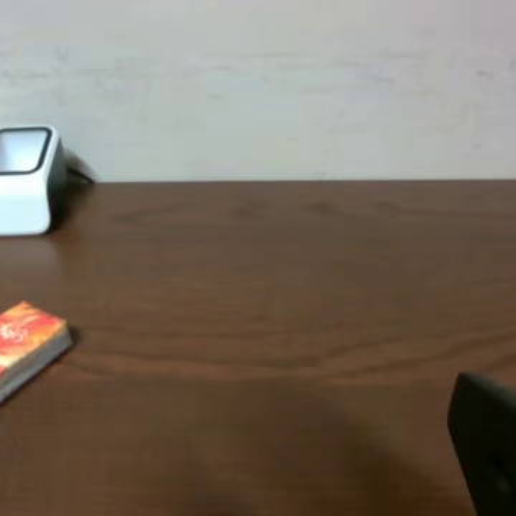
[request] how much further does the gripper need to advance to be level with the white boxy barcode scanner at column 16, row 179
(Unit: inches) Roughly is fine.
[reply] About 15 in, forward only.
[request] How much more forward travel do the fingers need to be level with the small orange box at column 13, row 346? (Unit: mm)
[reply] 186 mm or so.
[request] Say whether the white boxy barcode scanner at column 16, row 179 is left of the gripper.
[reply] Yes
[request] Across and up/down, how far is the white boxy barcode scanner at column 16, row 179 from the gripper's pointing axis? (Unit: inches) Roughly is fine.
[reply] You'd move 8 in left and 2 in down.
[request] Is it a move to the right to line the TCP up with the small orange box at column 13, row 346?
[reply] No
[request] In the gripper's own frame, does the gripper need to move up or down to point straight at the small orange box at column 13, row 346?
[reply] Move the gripper down.
